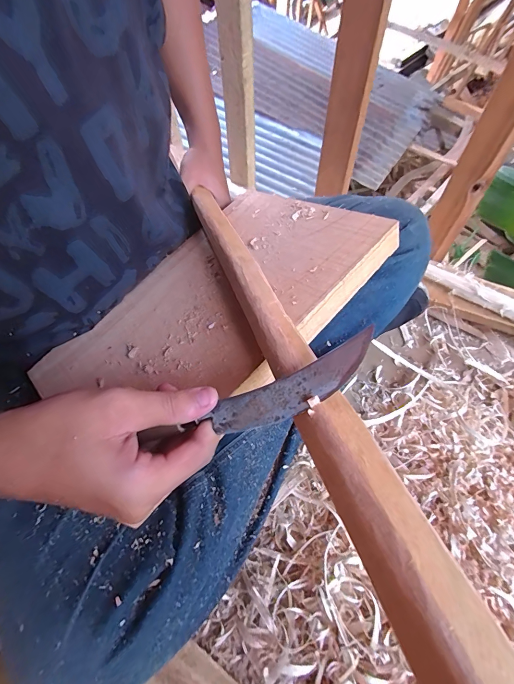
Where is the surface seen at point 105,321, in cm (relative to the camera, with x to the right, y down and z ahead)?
(-15.4, -2.1, 35.2)

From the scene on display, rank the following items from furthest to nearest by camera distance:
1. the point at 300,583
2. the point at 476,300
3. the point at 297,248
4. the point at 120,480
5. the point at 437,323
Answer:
the point at 437,323
the point at 476,300
the point at 300,583
the point at 297,248
the point at 120,480

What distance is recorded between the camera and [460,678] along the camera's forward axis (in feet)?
0.365

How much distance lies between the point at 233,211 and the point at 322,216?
0.117 m

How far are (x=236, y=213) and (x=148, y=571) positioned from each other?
36.1 cm

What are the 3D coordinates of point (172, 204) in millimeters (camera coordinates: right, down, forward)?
(-97, -158, 396)

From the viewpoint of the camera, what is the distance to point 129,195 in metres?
0.270

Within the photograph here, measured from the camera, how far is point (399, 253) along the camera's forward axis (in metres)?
0.360

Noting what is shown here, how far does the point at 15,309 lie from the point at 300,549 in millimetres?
376

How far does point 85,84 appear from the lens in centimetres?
20.7

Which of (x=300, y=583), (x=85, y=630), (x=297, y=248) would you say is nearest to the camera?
(x=85, y=630)

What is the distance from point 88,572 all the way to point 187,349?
0.561 ft

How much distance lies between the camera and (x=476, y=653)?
11.4 cm

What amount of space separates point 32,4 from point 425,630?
1.050ft

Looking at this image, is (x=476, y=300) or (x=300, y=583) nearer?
(x=300, y=583)

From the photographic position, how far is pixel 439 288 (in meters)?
0.528

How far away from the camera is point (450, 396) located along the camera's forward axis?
18.70 inches

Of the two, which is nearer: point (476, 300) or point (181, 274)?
point (181, 274)

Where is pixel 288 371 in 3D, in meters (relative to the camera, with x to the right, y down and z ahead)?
(0.019, 0.019, 0.213)

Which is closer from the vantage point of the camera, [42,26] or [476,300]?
[42,26]

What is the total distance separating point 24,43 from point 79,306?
186 millimetres

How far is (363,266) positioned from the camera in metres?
0.304

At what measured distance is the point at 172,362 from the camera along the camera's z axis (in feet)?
0.948
